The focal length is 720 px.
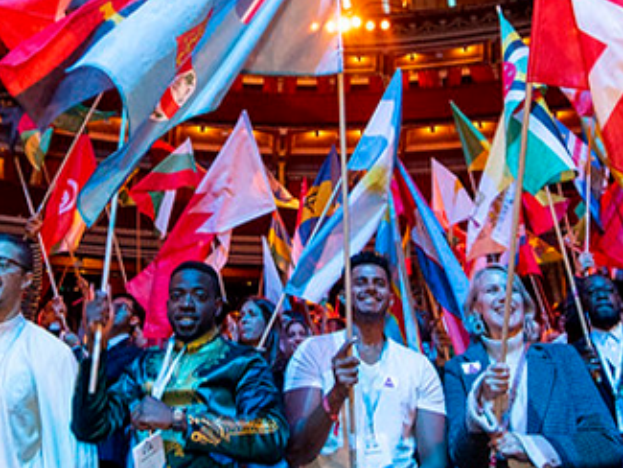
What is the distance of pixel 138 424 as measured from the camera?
10.1ft

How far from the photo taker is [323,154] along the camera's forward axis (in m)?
20.2

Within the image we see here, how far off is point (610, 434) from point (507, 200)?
10.2 ft

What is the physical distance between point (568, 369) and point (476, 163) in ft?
16.0

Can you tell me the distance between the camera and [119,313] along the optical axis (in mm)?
6240

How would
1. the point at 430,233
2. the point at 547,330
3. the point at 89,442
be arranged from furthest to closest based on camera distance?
the point at 547,330 → the point at 430,233 → the point at 89,442

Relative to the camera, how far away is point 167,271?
7.09 m

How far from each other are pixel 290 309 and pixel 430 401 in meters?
4.53

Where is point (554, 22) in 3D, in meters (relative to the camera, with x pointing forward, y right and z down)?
(3.39, 1.14, -1.00)

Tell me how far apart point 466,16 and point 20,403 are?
18.8m

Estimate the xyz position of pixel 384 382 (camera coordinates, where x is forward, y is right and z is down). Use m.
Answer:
(3.45, 0.33, 0.69)

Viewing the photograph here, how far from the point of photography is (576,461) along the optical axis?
320 centimetres

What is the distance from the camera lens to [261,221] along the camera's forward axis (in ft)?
62.4

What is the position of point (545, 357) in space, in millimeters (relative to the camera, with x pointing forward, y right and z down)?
(3609, 1129, 592)

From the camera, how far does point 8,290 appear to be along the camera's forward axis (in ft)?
11.0

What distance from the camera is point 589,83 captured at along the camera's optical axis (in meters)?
3.18

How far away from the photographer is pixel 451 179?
9.40 metres

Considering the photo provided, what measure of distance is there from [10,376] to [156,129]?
131 cm

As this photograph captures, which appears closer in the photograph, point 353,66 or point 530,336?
point 530,336

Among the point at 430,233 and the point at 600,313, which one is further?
the point at 430,233

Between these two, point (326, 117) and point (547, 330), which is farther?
point (326, 117)

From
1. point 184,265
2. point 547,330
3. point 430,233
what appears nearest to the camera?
point 184,265

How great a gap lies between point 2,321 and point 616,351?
3.76 m
